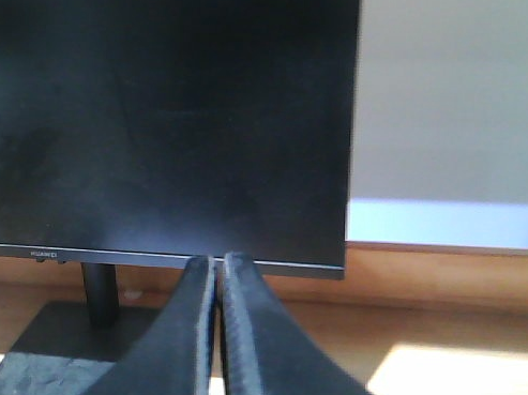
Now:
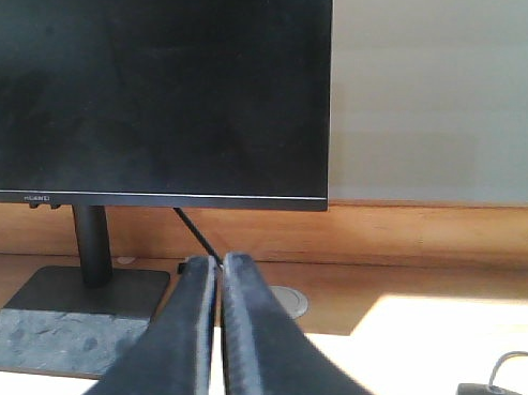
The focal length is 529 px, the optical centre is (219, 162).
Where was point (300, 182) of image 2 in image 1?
[317, 250]
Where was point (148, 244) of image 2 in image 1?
[156, 279]
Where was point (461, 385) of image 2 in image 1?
out of view
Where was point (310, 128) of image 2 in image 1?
[328, 198]
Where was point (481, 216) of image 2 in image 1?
[499, 264]
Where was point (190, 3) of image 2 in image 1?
[205, 67]
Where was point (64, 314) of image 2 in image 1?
[71, 360]
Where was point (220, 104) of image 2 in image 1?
[234, 169]
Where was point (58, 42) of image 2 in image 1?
[66, 101]
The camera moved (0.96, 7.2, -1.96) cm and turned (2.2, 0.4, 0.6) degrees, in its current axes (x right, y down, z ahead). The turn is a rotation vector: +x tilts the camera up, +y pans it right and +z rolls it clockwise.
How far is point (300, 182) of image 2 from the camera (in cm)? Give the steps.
Match in image 1: (317, 250)
Lens distortion: small
With the camera's turn undone = (317, 250) rotated by (-2.2, -0.4, -0.6) degrees = (315, 270)
Parallax in y = 270 - 182 = 88 px
Pixels from centre = 270 - 162 = 108 px
Depth = (focal length * move down - pixels from centre * move ahead) / parallax = (529 * 7.2 - 108 * (-1.96)) / 88 = (3808.8 - (-211.68)) / 88 = 4020.48 / 88 = 45.7 cm
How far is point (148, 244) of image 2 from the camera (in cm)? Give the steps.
Match in image 1: (156, 279)
Lens distortion: small
With the camera's turn undone = (156, 279) rotated by (-2.2, -0.4, -0.6) degrees = (153, 301)
Parallax in y = 301 - 244 = 57 px
Pixels from centre = 301 - 162 = 139 px
Depth = (focal length * move down - pixels from centre * move ahead) / parallax = (529 * 7.2 - 139 * (-1.96)) / 57 = (3808.8 - (-272.44)) / 57 = 4081.24 / 57 = 71.6 cm
